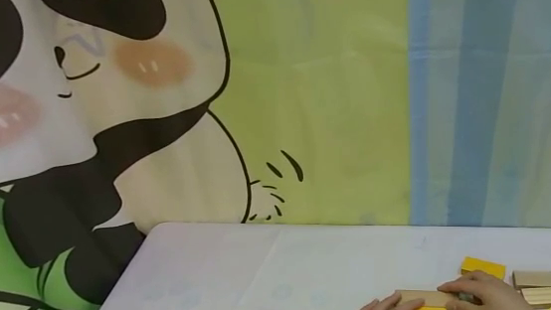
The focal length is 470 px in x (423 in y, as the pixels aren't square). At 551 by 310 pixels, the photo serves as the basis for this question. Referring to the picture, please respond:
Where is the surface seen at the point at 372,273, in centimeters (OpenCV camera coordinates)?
(13.9, 19.2, 65.5)

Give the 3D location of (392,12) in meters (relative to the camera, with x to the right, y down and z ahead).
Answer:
(0.133, -0.179, 0.534)

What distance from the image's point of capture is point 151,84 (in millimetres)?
694

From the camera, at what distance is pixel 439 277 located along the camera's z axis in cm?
62.6

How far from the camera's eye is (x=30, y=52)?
60.3 centimetres

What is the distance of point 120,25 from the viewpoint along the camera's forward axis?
2.128ft

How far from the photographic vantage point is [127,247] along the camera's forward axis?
31.00 inches

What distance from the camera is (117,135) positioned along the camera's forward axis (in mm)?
739

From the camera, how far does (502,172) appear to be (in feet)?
2.04

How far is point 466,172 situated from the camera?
0.63 metres

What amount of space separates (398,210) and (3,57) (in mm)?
534

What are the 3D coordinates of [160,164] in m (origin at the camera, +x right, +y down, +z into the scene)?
(-0.170, 0.019, 0.778)

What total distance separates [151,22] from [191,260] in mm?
376

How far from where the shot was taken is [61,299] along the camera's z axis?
2.249 feet

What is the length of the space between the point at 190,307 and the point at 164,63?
36.9 centimetres

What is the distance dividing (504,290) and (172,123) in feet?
1.73

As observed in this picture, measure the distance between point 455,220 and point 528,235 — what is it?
0.396 feet
